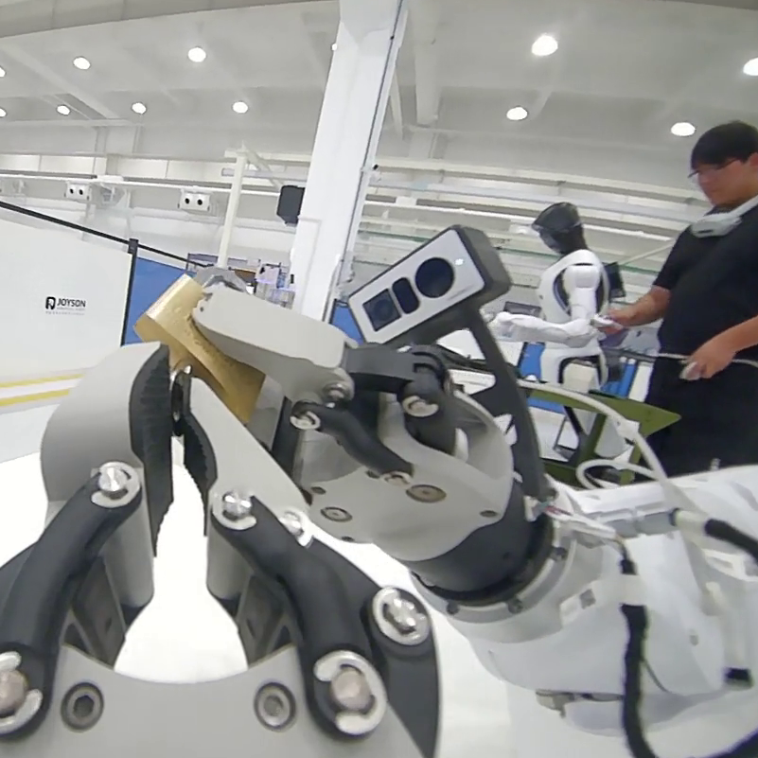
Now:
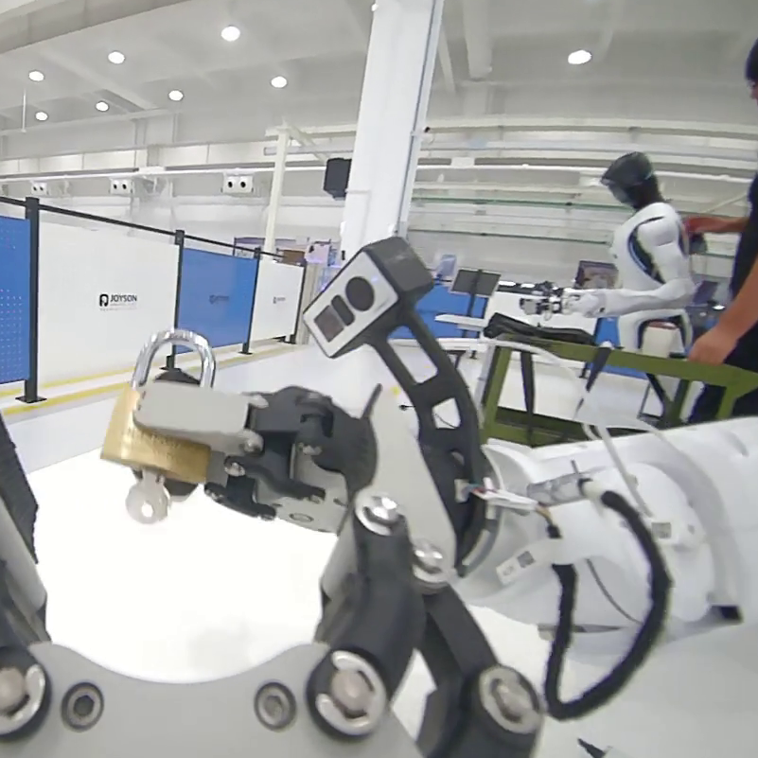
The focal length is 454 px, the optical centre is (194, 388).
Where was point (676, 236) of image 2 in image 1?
[597, 282]
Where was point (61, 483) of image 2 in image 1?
out of view
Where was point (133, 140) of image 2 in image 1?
[93, 147]
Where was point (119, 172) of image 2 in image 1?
[77, 177]
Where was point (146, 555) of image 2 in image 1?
hidden
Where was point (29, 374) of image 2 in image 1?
out of view
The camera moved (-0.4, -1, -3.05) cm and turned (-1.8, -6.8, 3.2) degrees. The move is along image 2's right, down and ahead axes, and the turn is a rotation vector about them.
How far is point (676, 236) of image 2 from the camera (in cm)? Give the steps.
Match in image 1: (597, 282)
Lens distortion: too large to triangulate
Depth by eye ≈ 161.0 cm
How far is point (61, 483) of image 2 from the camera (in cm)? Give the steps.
Match in image 1: out of view, so can't triangulate
Depth by eye ≈ 58.1 cm
